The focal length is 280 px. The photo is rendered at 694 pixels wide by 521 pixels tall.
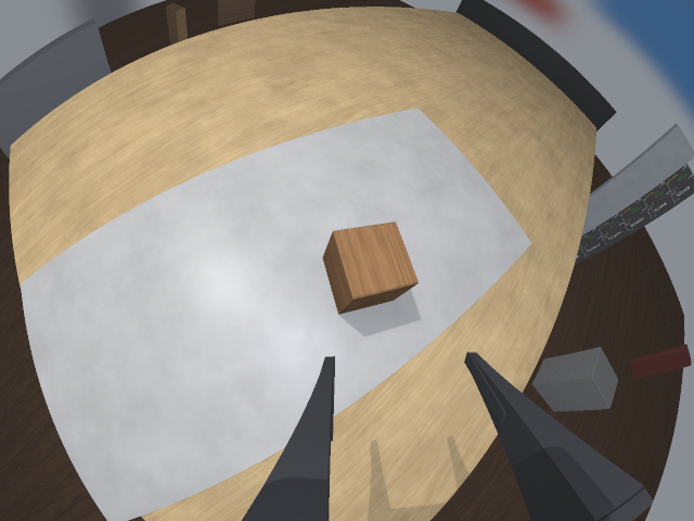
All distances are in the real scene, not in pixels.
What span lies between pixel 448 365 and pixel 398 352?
56 millimetres

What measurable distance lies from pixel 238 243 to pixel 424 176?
235 mm

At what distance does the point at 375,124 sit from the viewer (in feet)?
1.173

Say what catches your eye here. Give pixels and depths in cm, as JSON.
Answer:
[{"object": "cube", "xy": [368, 266], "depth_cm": 21.0}]

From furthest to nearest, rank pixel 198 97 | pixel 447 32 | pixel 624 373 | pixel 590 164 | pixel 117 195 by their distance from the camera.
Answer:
pixel 624 373 → pixel 447 32 → pixel 590 164 → pixel 198 97 → pixel 117 195

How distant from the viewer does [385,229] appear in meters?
0.226

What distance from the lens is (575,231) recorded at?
0.396m

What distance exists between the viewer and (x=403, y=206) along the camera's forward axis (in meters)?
0.310

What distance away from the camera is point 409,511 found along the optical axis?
187 mm

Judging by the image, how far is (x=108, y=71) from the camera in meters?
1.006

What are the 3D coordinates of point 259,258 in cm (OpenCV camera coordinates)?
(-7.9, -0.1, 25.0)

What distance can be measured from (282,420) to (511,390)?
18.6 centimetres

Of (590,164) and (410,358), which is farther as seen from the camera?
(590,164)

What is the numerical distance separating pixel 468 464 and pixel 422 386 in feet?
0.341

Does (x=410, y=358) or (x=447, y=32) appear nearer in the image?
(x=410, y=358)

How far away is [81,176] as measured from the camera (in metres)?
0.231

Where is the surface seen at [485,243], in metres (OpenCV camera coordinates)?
(0.170, -0.021, 0.321)

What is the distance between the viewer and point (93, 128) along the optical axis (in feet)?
0.848
